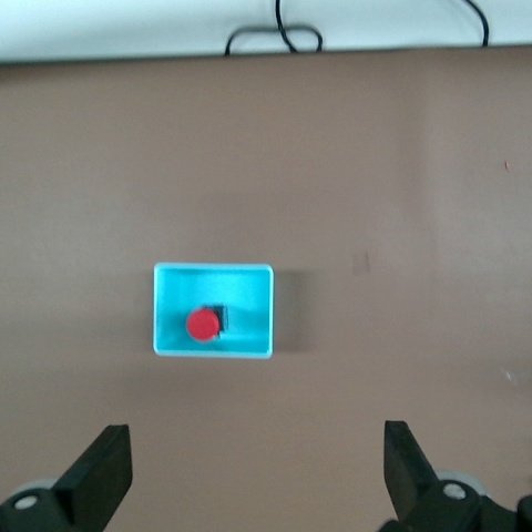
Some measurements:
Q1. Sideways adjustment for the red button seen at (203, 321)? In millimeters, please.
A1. 89 mm left.

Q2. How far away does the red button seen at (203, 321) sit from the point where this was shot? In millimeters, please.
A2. 505 mm.

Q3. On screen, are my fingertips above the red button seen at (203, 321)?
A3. No.

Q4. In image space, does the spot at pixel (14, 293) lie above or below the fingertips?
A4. Above.

